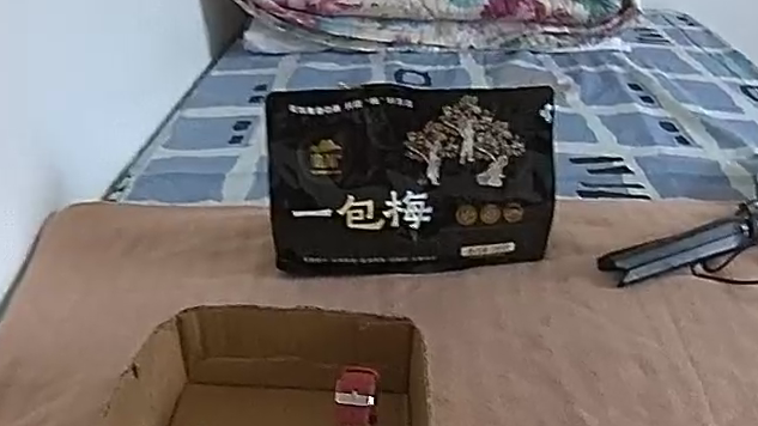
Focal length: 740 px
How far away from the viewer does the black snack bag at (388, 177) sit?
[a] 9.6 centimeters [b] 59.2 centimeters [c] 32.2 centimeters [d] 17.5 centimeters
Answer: b
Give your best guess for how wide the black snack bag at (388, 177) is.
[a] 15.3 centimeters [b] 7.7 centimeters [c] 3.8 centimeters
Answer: a
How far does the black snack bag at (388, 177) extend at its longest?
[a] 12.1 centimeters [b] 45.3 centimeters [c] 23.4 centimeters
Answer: c
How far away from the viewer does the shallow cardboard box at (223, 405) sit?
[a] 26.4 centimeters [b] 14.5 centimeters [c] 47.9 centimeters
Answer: c
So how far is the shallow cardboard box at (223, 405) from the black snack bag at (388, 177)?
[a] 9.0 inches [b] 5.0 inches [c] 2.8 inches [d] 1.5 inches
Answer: a
